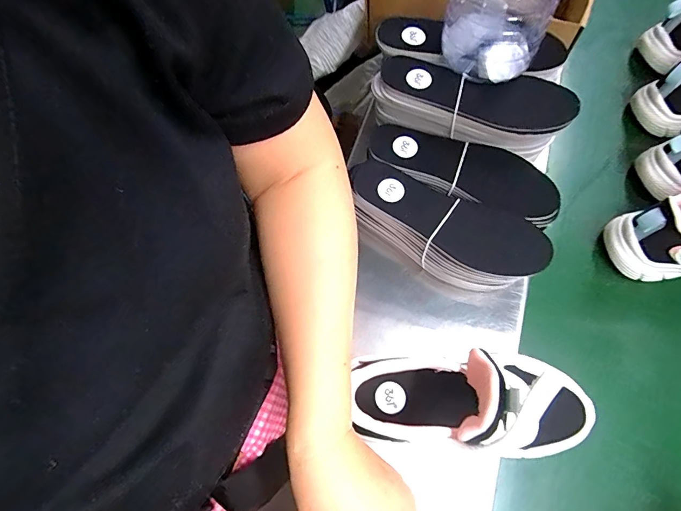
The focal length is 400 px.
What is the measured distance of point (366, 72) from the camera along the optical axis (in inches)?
44.48

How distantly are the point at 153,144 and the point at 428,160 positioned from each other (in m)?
0.334

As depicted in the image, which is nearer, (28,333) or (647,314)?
(28,333)

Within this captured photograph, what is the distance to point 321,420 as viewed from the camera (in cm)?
24.0

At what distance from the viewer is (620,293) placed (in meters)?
0.439

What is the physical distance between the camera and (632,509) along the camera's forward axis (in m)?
0.360

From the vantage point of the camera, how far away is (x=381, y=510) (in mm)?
230

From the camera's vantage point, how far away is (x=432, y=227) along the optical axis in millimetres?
394

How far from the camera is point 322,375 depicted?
0.809 feet

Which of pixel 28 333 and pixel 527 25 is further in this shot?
pixel 527 25

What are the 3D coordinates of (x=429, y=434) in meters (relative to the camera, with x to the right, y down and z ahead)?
(0.066, 0.132, 0.292)

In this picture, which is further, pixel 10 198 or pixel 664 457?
pixel 664 457

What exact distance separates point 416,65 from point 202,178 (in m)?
0.351

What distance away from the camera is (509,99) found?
412mm

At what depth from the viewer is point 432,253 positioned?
0.400m

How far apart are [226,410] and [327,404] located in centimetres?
6.1

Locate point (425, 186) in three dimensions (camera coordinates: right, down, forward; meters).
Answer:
(0.093, -0.074, 0.424)

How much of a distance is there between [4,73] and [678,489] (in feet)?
1.834

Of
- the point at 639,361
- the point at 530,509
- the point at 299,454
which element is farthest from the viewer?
the point at 639,361

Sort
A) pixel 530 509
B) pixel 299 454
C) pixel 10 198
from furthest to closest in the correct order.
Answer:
pixel 530 509, pixel 299 454, pixel 10 198

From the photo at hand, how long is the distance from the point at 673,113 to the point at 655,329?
0.282 metres

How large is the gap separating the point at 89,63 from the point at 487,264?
336 millimetres

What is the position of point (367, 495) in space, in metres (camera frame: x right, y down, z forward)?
(0.016, 0.140, 0.232)
